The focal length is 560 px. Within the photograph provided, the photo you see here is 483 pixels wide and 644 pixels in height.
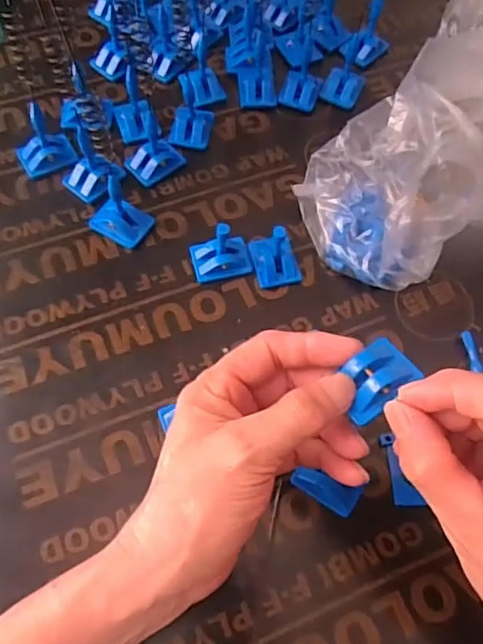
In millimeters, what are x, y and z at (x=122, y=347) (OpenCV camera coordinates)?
(-88, 19, 409)

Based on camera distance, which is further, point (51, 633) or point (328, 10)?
point (328, 10)

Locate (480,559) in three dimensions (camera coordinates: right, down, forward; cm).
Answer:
(11.1, 11.0, 25.6)

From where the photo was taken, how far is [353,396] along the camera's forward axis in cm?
29.0

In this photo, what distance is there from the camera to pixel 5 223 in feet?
1.48

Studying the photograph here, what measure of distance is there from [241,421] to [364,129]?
0.28 metres

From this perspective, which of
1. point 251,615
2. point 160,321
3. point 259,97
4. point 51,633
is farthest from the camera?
point 259,97

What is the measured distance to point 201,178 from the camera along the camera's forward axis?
1.595 feet

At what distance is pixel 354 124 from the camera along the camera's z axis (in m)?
0.44

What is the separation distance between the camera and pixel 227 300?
43.2 centimetres

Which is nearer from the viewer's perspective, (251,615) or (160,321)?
(251,615)

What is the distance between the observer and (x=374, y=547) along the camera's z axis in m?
0.36

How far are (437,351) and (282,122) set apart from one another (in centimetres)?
25.9

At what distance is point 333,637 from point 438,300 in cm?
25.6

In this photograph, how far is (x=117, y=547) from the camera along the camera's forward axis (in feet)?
0.85

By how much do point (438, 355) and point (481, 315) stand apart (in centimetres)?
5.0

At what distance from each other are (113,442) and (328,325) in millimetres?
180

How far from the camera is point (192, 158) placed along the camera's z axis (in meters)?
0.49

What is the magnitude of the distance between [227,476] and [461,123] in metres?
0.27

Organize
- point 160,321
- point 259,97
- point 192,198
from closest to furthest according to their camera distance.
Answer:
1. point 160,321
2. point 192,198
3. point 259,97

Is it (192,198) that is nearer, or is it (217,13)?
(192,198)

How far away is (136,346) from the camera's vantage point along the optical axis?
0.41 metres

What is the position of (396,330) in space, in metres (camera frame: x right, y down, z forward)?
(0.119, 0.007, 0.428)
